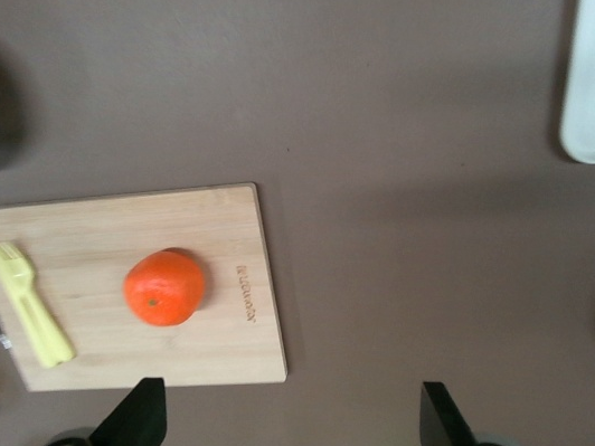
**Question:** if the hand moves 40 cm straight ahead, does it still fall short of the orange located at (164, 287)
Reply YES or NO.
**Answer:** NO

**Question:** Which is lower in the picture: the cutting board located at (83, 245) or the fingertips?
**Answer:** The fingertips

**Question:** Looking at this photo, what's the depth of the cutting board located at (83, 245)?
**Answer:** Around 45.6 cm

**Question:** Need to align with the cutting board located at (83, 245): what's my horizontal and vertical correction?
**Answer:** Left by 24.2 cm, then up by 3.3 cm

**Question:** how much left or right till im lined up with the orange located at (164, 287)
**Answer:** Left by 13.7 cm

